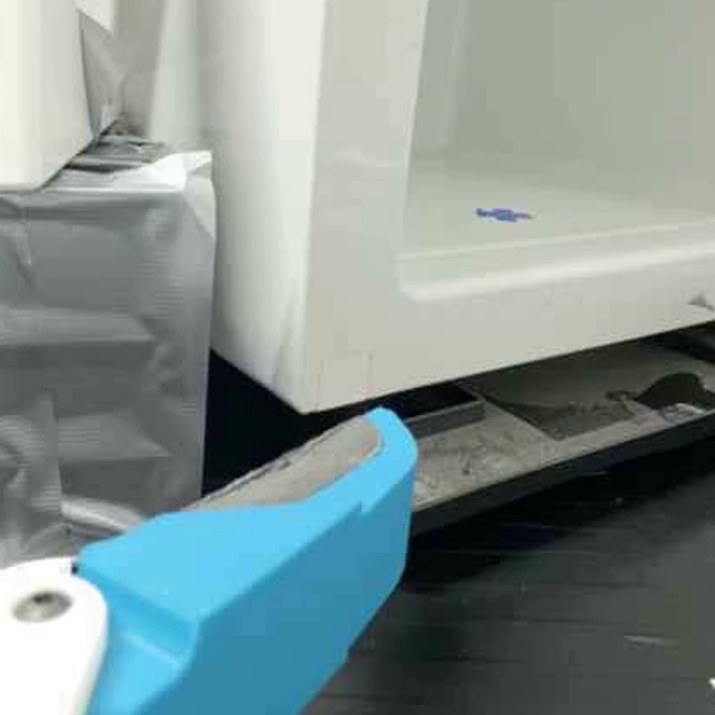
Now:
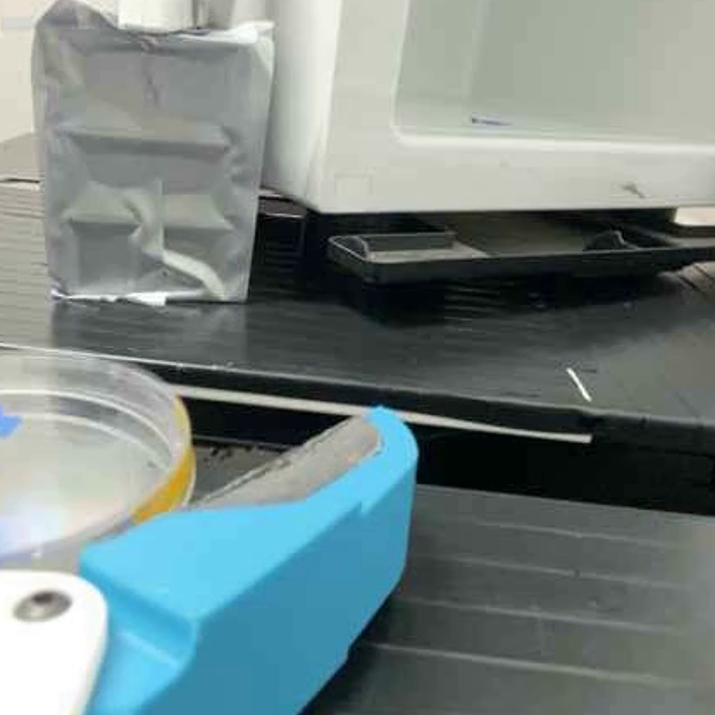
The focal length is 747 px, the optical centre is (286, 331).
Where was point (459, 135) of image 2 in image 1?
[484, 268]
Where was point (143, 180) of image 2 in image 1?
[21, 403]
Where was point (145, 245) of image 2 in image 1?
[32, 495]
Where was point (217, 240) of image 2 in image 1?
[148, 473]
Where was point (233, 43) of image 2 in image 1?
[148, 194]
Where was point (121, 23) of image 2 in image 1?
out of view
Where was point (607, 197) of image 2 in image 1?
[672, 317]
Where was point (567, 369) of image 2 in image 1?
[713, 678]
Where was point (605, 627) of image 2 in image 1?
out of view
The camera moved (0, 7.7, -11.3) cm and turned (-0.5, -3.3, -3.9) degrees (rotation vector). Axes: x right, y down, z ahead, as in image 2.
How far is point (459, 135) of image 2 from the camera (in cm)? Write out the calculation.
In image 1: (484, 268)
Lens distortion: small
Corrected for the turn = (484, 268) rotated by (0.5, 3.3, 3.9) degrees = (535, 276)
Shift in y = 276 − 135 = 141 px
Pixels from centre = 276 − 331 = -55 px
Depth = (focal length × move down − pixels from centre × move ahead) / shift = (747 × 7.7 − (-55) × (-11.3)) / 141 = (5751.9 − 621.5) / 141 = 5130.4 / 141 = 36.4 cm
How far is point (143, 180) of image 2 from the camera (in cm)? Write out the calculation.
In image 1: (21, 403)
Lens distortion: small
Corrected for the turn = (21, 403) rotated by (0.5, 3.3, 3.9) degrees = (65, 379)
Shift in y = 379 − 180 = 199 px
Pixels from centre = 379 − 331 = 48 px
Depth = (focal length × move down − pixels from centre × move ahead) / shift = (747 × 7.7 − 48 × (-11.3)) / 199 = (5751.9 − (-542.4)) / 199 = 6294.3 / 199 = 31.6 cm
